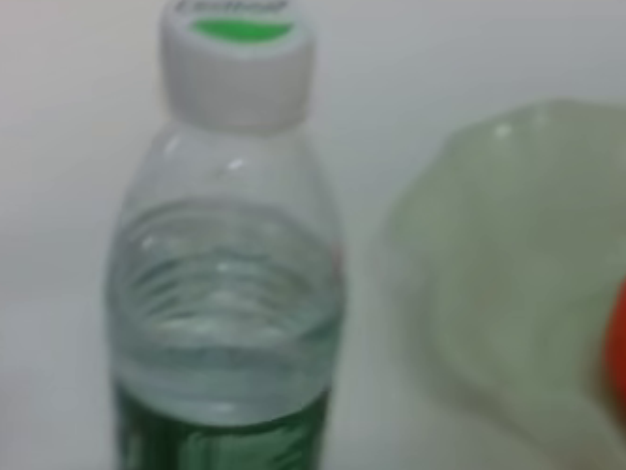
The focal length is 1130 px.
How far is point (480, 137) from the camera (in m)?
0.451
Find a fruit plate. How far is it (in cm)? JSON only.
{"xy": [518, 236], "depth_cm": 46.6}
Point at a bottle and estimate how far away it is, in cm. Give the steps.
Location: (223, 289)
Endpoints: (107, 295), (343, 295)
Size in the image = 343 − 107 = 236 px
Physical size ≈ 5.7 cm
Depth = focal length × physical size / size in the image = 1130 × 5.7 / 236 = 27.3 cm
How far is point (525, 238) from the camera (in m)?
0.468
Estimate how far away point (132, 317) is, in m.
0.269
